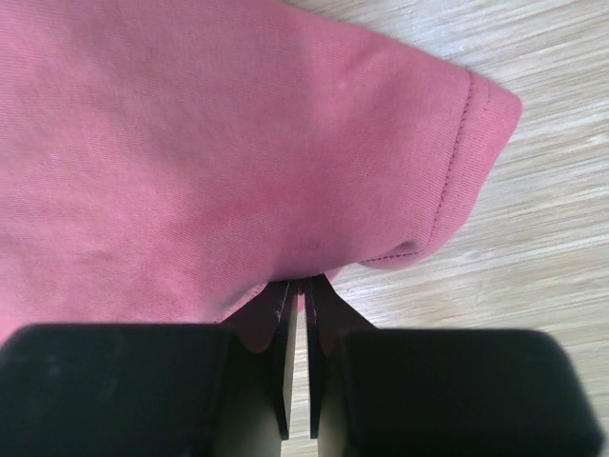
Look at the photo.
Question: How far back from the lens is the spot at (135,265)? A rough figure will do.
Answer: Around 14 cm.

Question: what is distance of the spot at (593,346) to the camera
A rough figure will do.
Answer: Around 18 cm.

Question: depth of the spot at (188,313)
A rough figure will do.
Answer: Around 15 cm.

